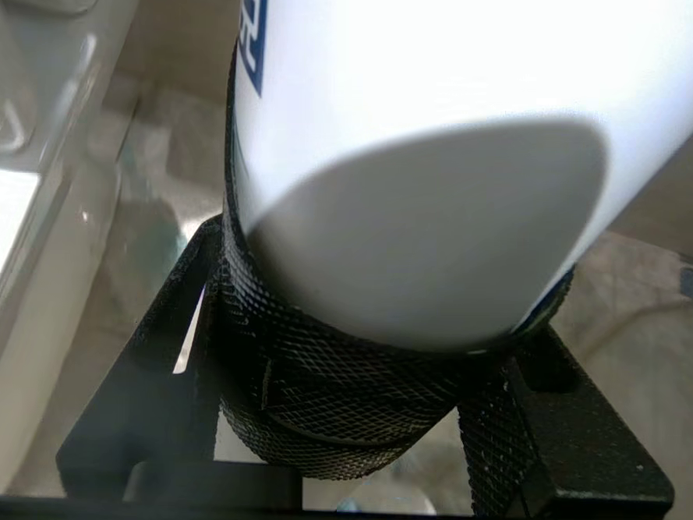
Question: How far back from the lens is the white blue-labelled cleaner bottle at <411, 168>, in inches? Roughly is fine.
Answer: 2in or so.

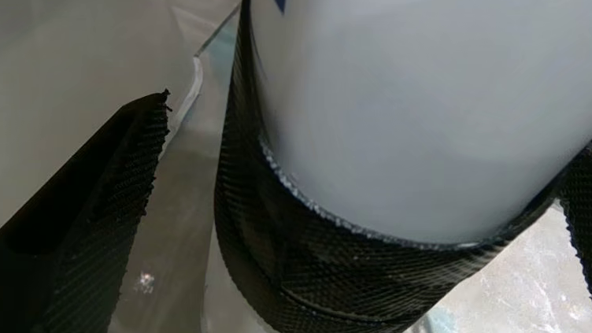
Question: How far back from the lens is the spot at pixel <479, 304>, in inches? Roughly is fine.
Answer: 9in or so.

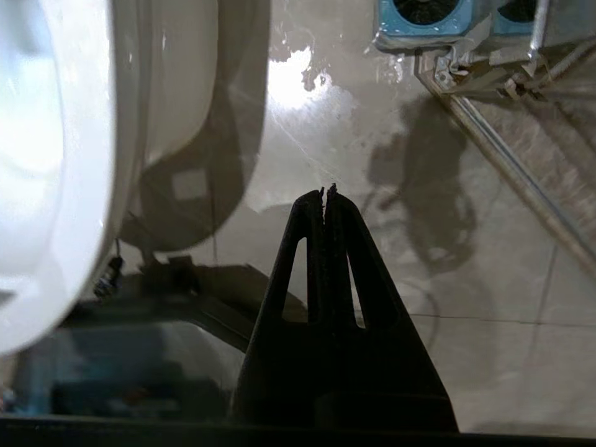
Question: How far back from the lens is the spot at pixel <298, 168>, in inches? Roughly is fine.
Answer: 27in or so.

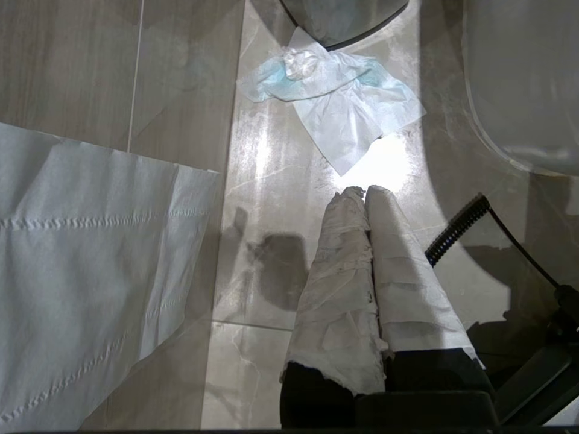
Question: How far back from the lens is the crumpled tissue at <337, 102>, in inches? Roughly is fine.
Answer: 23in or so.

